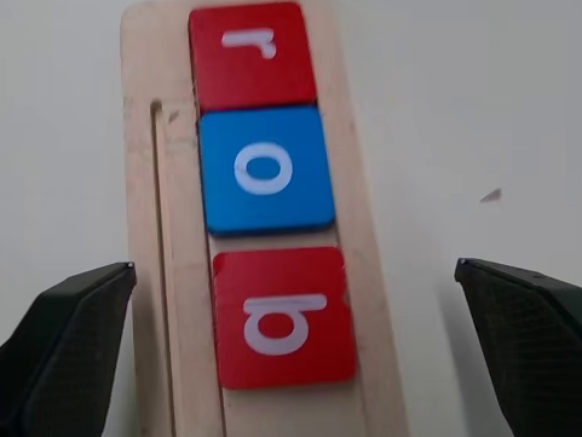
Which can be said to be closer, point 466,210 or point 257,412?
point 257,412

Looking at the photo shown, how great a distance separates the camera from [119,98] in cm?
13.1

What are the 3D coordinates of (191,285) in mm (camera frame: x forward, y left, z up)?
(108, 23, -15)

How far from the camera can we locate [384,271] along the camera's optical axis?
0.123 meters

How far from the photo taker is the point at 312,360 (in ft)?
0.322

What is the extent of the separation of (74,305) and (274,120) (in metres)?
0.065

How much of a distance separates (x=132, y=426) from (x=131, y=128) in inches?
2.85

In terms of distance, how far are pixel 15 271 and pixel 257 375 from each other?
0.229 feet

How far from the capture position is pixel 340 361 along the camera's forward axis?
3.91 inches

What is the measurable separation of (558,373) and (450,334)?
0.157 feet

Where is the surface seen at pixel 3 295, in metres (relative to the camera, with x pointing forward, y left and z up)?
(0.115, 0.073, -0.020)

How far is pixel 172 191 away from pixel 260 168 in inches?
0.89

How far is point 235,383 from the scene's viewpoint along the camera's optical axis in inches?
3.73

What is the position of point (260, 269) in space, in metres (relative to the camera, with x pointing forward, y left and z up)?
(0.102, 0.007, -0.011)

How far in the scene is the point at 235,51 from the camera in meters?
0.121

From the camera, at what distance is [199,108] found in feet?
0.385

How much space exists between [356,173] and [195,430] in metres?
0.073

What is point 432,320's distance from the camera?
0.399 ft

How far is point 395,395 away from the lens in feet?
0.356
